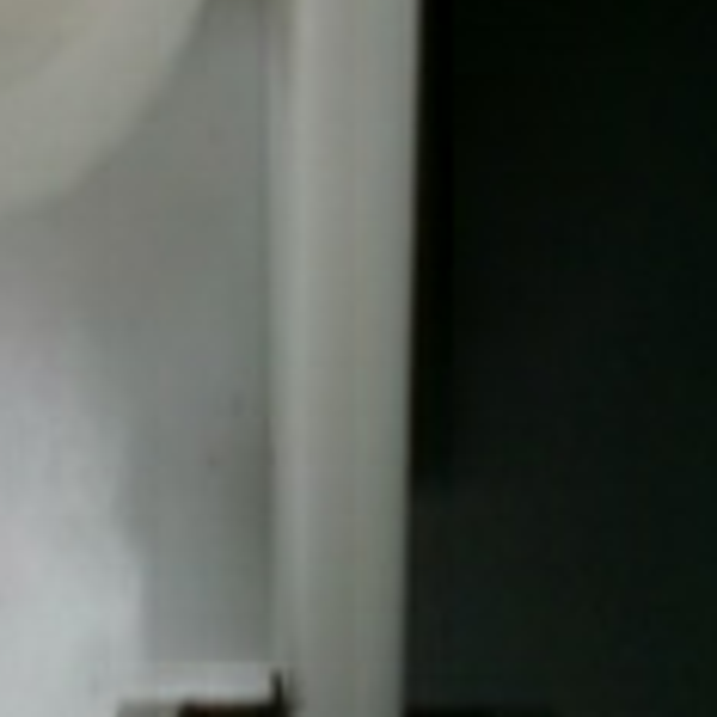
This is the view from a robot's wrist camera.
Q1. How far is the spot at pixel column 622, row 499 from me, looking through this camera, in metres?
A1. 0.126 m

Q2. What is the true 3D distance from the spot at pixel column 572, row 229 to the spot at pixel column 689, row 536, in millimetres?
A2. 30 mm

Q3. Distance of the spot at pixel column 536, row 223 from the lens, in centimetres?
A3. 11.6 cm

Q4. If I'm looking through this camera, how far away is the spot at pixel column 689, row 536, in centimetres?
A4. 12.9 cm

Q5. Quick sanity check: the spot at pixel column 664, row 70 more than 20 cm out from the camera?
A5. no

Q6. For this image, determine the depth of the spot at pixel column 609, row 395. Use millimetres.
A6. 123 mm

